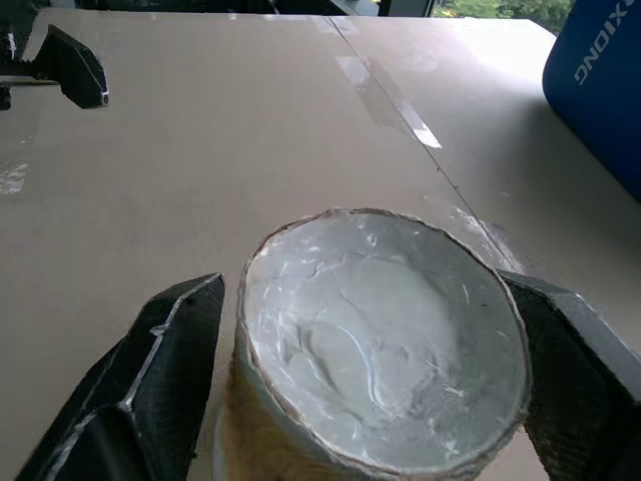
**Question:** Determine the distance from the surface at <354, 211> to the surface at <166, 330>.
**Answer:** 4.3 centimeters

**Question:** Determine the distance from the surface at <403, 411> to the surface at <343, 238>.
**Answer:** 3.5 centimeters

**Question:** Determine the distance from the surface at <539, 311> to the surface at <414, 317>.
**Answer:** 2.4 centimeters

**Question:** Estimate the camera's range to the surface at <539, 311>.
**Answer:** 7.4 centimeters

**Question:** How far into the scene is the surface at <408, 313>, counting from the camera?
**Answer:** 7.5 centimeters

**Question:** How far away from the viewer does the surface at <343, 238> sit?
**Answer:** 8.3 centimeters

